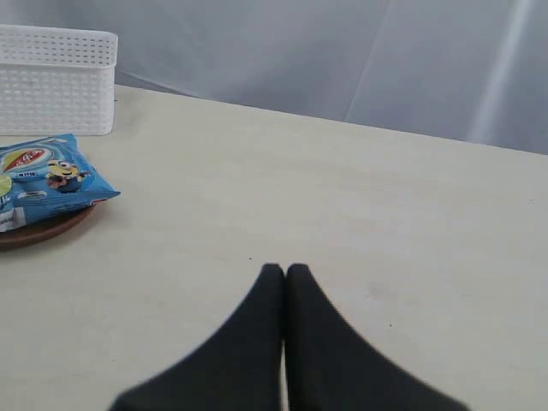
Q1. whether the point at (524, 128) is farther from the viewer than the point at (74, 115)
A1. yep

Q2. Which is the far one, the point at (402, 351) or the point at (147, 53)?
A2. the point at (147, 53)

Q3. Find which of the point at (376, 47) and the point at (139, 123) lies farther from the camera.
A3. the point at (376, 47)

